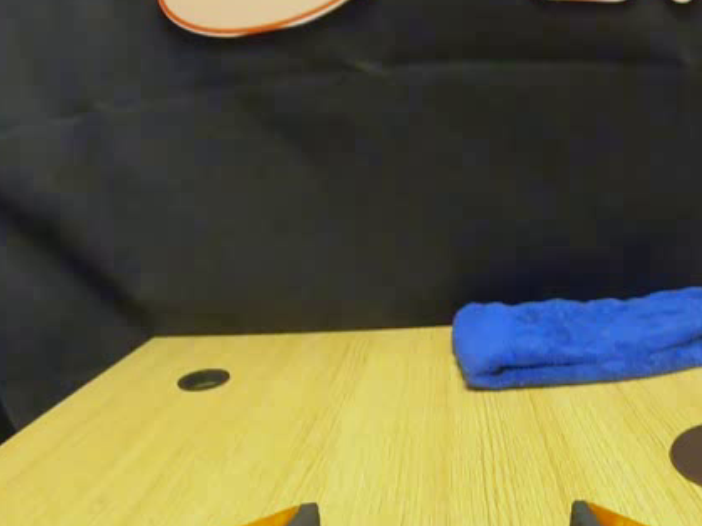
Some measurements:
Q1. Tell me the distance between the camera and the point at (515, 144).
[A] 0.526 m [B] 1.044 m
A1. [A]

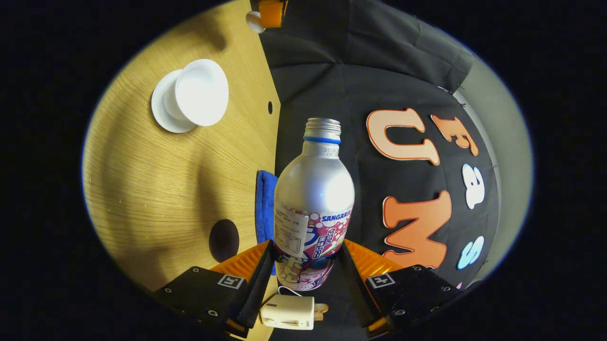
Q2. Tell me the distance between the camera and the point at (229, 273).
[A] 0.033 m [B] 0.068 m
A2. [B]

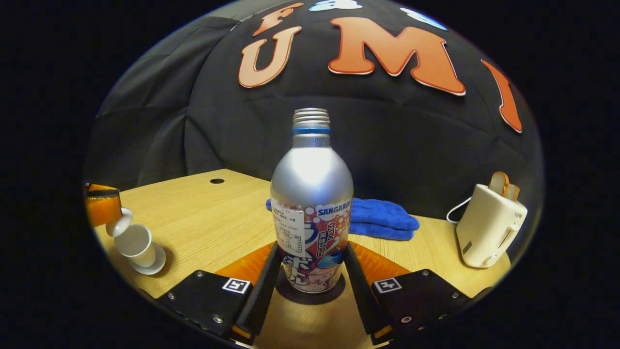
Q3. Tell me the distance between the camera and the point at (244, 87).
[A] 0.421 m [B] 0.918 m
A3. [A]

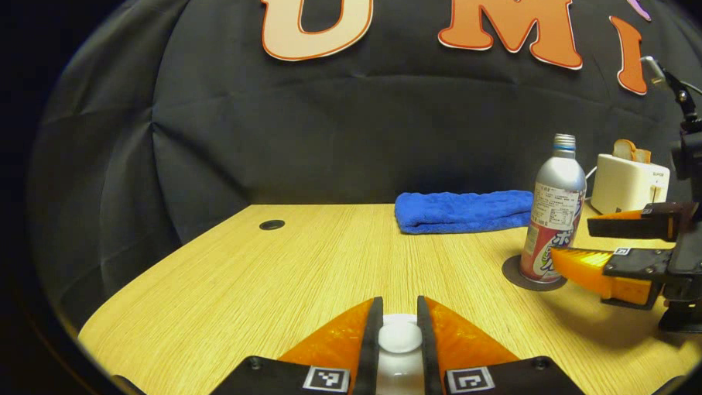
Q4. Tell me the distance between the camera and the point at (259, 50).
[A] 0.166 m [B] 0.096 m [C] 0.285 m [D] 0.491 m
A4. [D]

